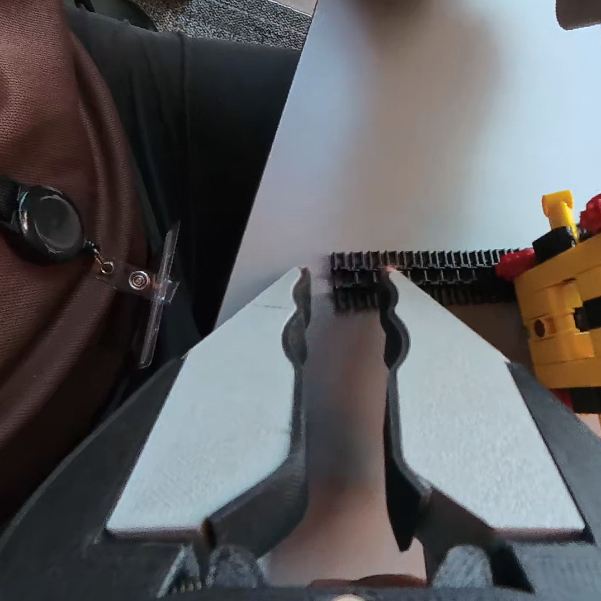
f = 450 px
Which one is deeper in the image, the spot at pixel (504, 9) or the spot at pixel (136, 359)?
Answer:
The more distant is the spot at pixel (136, 359).
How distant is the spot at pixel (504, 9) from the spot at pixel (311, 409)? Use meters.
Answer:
The distance is about 0.20 m.
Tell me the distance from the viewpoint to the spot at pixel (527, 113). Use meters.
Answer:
0.19 m.
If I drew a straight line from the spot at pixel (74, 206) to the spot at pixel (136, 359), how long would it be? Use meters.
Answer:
It comes to 0.10 m.
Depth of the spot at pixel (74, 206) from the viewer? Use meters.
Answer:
About 0.21 m from the camera.
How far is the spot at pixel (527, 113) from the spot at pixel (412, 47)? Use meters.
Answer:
Best guess: 0.06 m.
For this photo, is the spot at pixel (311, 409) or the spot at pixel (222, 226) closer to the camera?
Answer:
It's the spot at pixel (311, 409).
